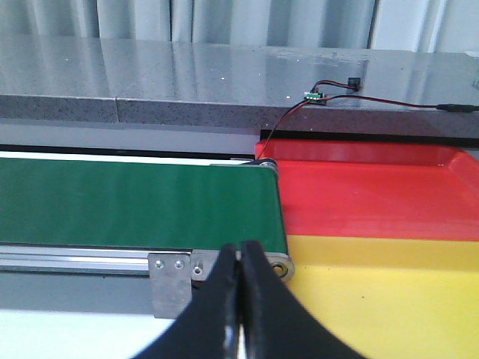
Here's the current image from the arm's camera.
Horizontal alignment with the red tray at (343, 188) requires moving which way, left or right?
right
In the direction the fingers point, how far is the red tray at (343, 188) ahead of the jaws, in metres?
0.385 metres
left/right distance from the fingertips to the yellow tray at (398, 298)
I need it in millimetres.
143 millimetres right
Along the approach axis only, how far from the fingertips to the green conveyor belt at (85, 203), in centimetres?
21.4 centimetres
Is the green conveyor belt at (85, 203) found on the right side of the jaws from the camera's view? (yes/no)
no
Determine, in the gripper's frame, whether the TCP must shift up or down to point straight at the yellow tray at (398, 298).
down
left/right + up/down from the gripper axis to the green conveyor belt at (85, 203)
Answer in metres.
0.146 metres left, 0.079 metres down
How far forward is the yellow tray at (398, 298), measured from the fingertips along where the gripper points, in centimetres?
18.0 centimetres
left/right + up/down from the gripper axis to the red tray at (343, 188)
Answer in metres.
0.144 metres right, 0.137 metres down
